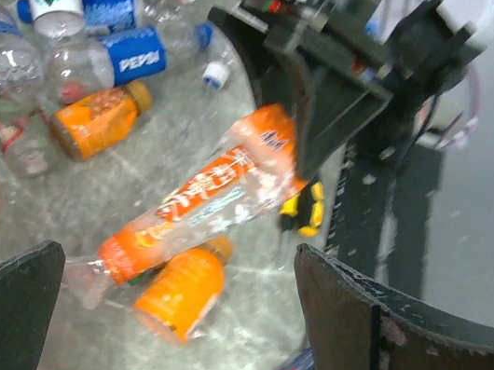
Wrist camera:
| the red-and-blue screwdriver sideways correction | right: 11.3cm |
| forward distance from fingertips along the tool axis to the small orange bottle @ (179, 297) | 8.7cm |
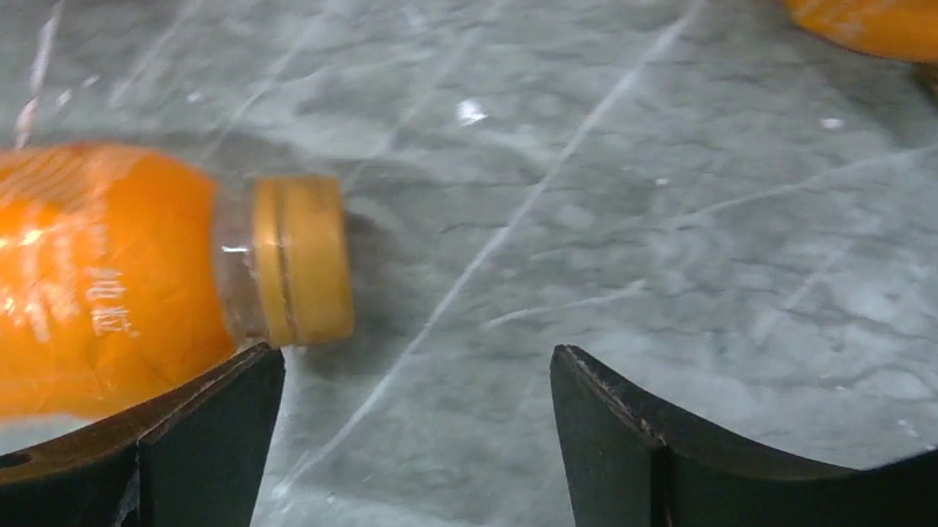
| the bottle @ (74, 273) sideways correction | left: 6.5cm |
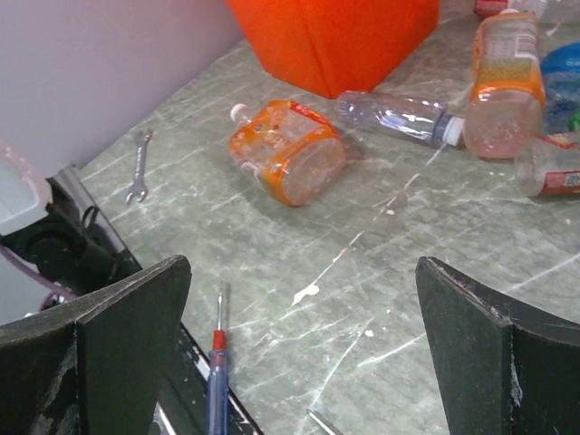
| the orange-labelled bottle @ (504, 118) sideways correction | right: 19.1cm |
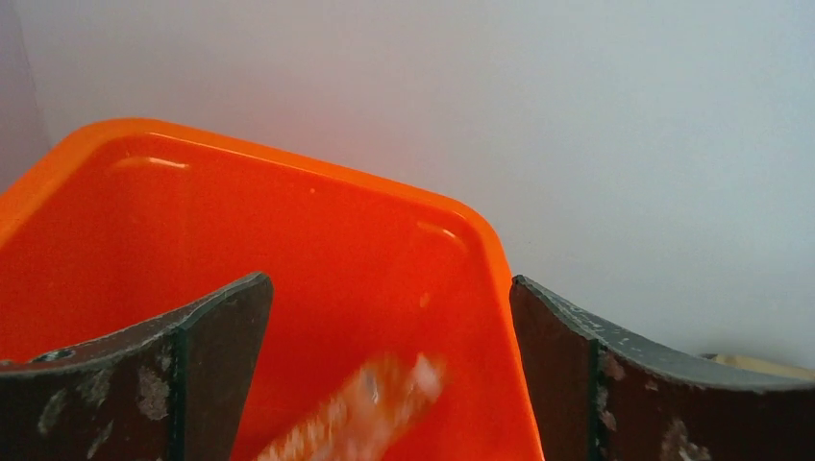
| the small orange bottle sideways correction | left: 1.8cm |
